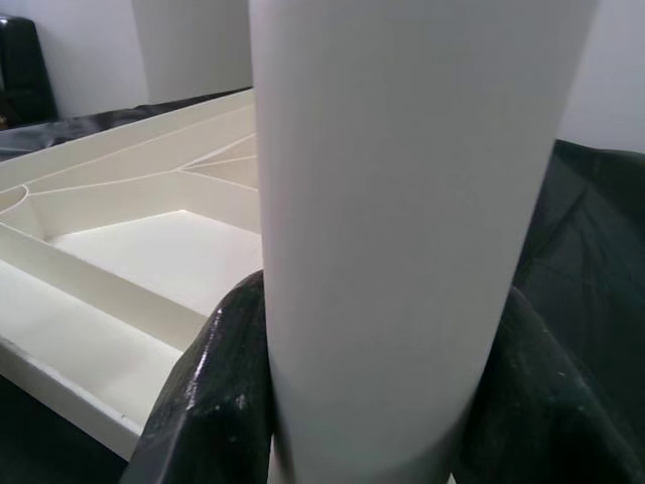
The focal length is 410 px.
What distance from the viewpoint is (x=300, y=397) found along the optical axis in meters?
0.062

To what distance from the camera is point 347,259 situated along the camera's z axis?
53 mm

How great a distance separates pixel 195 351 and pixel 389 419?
0.031 meters

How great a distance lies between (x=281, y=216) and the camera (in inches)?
2.17

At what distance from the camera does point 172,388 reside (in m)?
0.059

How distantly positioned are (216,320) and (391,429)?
0.031m

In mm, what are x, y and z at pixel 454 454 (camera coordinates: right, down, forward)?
(21, 36, 67)

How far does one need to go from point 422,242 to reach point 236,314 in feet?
0.106

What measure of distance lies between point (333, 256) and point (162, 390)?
3.3 centimetres

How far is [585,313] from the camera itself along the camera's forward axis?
218mm

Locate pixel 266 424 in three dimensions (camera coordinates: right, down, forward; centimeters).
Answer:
(-0.9, 2.9, 6.2)

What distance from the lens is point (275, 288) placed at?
59mm

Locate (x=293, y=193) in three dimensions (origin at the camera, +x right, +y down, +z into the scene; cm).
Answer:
(-0.4, -0.6, 5.4)

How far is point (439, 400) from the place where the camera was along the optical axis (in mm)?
59

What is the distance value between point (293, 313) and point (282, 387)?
0.014m

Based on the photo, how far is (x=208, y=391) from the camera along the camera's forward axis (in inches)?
2.20

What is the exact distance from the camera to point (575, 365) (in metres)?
0.058
